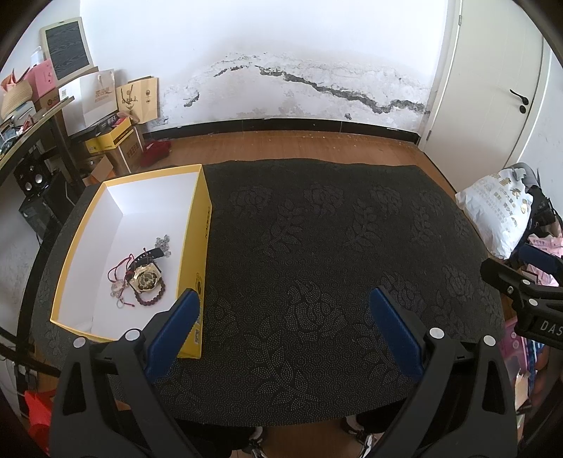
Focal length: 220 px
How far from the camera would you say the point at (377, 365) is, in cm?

It's 25.3 cm away.

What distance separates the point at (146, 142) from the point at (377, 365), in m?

I'd say 1.819 m.

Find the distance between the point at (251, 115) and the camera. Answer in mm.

Roughly 1474 mm from the viewpoint.

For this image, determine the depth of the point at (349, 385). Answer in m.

It's about 0.235 m away.

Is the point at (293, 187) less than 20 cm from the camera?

No

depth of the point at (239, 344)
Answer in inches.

It's 10.8 in away.

